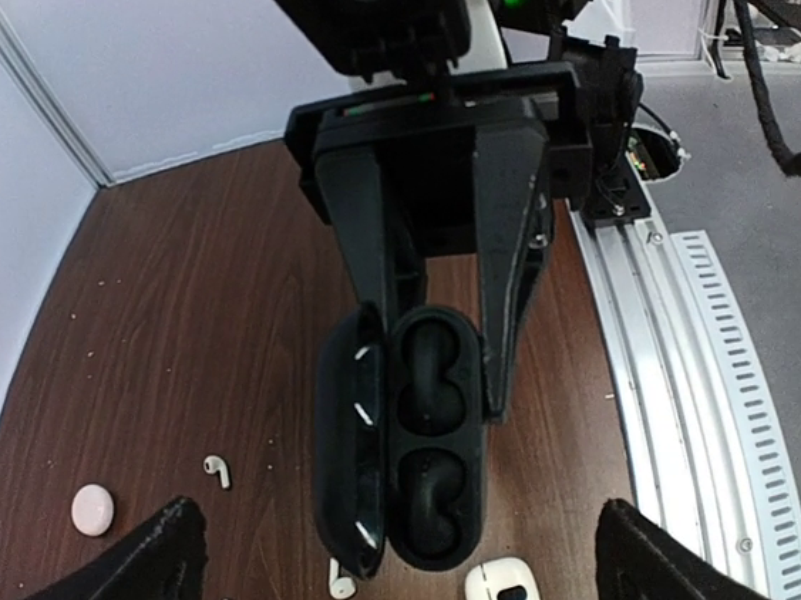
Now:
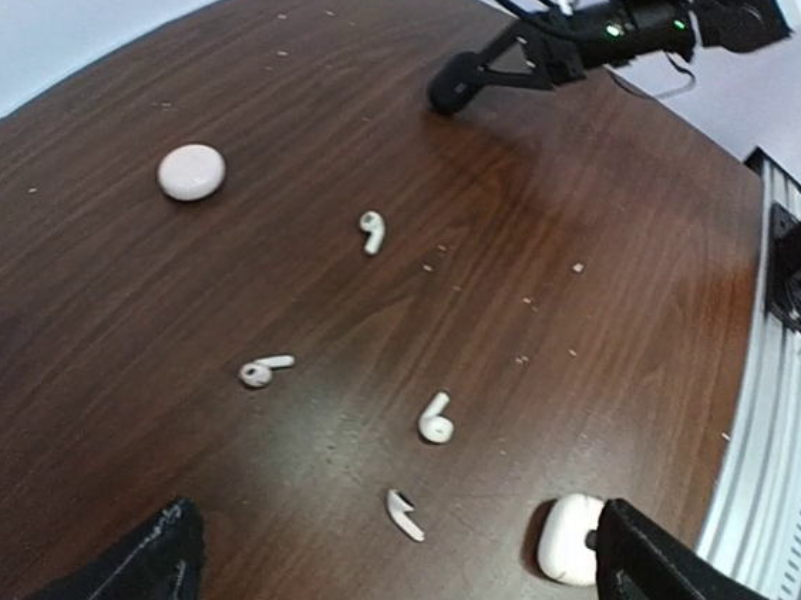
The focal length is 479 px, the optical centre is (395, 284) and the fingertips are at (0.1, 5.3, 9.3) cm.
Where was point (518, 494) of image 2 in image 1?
[436, 593]
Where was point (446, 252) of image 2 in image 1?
[274, 443]
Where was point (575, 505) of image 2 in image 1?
[476, 578]
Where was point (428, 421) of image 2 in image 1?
[332, 585]
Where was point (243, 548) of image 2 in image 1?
out of view
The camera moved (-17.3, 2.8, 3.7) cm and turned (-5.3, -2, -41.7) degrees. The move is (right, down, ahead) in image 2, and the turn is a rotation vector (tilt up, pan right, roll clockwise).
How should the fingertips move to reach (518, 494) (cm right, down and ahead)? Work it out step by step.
Same point in image 1: (436, 593)
Lens distortion: too large to triangulate
Depth by eye ≈ 26.1 cm
Right of the camera ≈ 7.4 cm
Down from the camera ≈ 12.5 cm
Offset = (right, down, depth) - fingertips = (7.4, 12.5, 26.1) - (0.1, 5.3, 9.3) = (7.3, 7.2, 16.8) cm
Between the fingers? no
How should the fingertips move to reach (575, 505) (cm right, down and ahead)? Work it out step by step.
Same point in image 1: (476, 578)
Lens distortion: too large to triangulate
Depth by eye ≈ 24.1 cm
Right of the camera ≈ 10.3 cm
Down from the camera ≈ 12.6 cm
Offset = (right, down, depth) - fingertips = (10.3, 12.6, 24.1) - (0.1, 5.3, 9.3) = (10.2, 7.3, 14.8) cm
Between the fingers? no
